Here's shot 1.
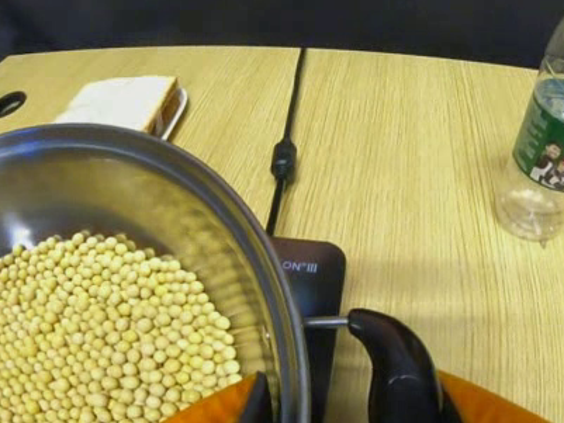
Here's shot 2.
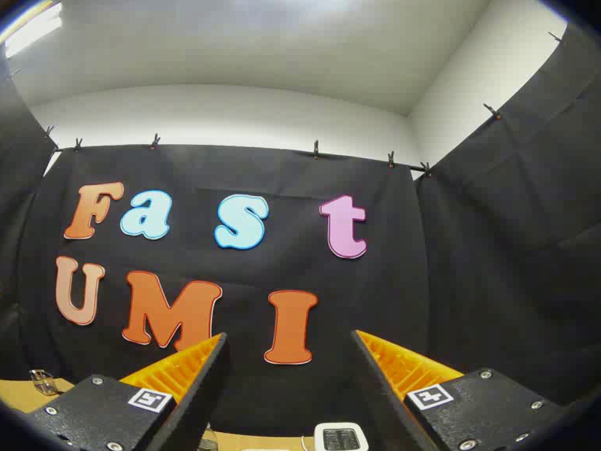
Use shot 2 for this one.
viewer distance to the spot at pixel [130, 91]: 149 cm
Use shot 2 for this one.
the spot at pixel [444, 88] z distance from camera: 140 cm
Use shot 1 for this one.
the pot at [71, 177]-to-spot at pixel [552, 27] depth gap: 24 cm
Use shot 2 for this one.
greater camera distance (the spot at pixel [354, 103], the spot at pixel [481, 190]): the spot at pixel [354, 103]
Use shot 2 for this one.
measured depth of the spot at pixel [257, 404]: 66 cm
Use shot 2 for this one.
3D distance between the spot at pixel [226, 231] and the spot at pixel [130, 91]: 189 cm
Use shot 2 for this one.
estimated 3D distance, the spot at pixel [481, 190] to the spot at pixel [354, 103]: 181 cm
